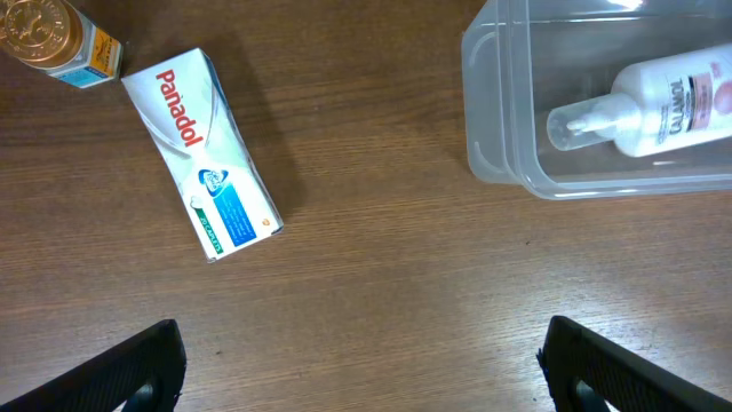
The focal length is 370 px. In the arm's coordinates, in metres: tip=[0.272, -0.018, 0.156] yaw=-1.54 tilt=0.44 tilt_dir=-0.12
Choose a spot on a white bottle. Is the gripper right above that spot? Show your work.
White bottle: pixel (665, 110)
Going straight down, the gripper lands at: (349, 249)
Error right in the image ~ 0.207 m
Error up in the image ~ 0.098 m
Image right, in the arm's axes = (cos(yaw), sin(yaw)) = (cos(-1.54), sin(-1.54)) = (0.031, -1.000)
Image up, in the arm's axes = (-sin(yaw), cos(yaw)) = (1.000, 0.031)
Move = error right * image right + error up * image up = 0.207 * (0.031, -1.000) + 0.098 * (1.000, 0.031) = (0.104, -0.204) m
Goal = tip + move = (0.272, -0.018) + (0.104, -0.204) = (0.376, -0.222) m
Length of the move = sqrt(0.104**2 + (-0.204)**2) = 0.229 m
Lined up (within 0.02 m)? 0.229 >= 0.02, so no
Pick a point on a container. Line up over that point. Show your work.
Container: pixel (550, 49)
Going straight down, the gripper lands at: (349, 249)
Error right in the image ~ 0.147 m
Error up in the image ~ 0.148 m
Image right, in the arm's axes = (cos(yaw), sin(yaw)) = (cos(-1.54), sin(-1.54)) = (0.031, -1.000)
Image up, in the arm's axes = (-sin(yaw), cos(yaw)) = (1.000, 0.031)
Move = error right * image right + error up * image up = 0.147 * (0.031, -1.000) + 0.148 * (1.000, 0.031) = (0.153, -0.142) m
Goal = tip + move = (0.272, -0.018) + (0.153, -0.142) = (0.425, -0.160) m
Length of the move = sqrt(0.153**2 + (-0.142)**2) = 0.209 m
Lined up before moving (within 0.02 m)? 0.209 >= 0.02, so no
